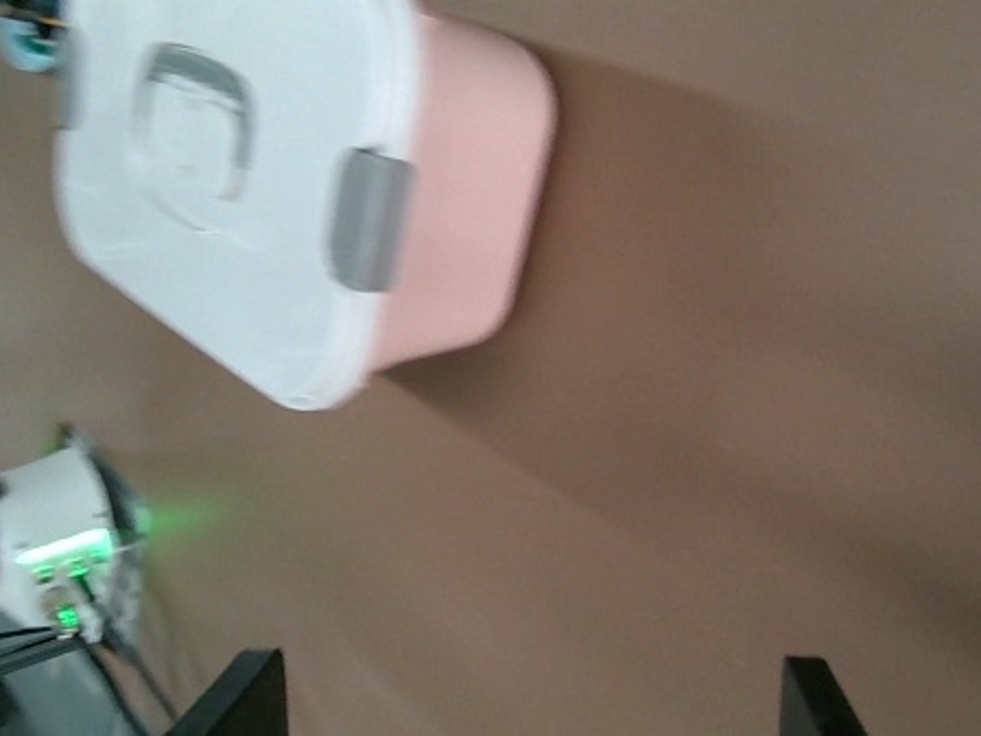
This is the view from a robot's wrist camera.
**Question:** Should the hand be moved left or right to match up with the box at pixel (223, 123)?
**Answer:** left

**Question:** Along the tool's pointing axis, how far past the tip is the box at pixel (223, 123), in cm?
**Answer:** approximately 31.6 centimeters

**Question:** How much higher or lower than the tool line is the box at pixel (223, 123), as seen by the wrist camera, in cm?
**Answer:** 15.8 centimeters up

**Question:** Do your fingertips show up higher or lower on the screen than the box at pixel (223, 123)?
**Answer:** lower

